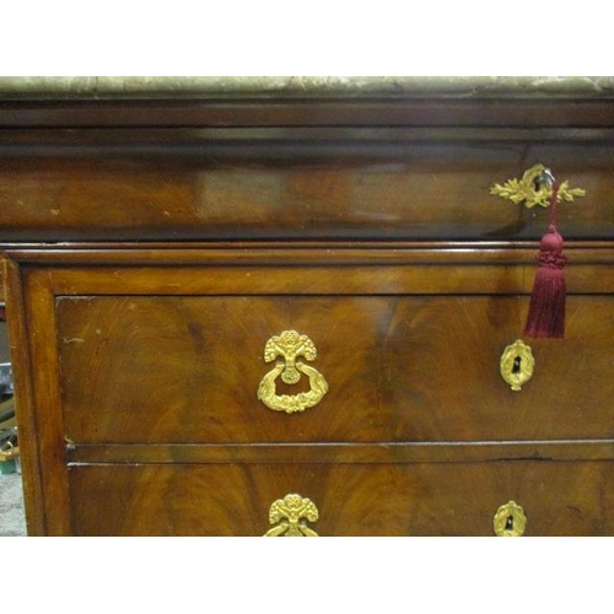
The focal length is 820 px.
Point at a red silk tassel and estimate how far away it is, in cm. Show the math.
Location: (548, 284)
Edges: (544, 337), (556, 184)
Span in pixels = sqrt((556 - 544)**2 + (337 - 184)**2) = 153 px
True span ~ 16.5 cm
Distance from the camera = focal length * true span / span in pixels = 820 * 16.5 / 153 = 88.4 cm
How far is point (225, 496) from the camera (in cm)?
98.2
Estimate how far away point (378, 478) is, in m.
0.976
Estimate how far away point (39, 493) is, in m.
0.970
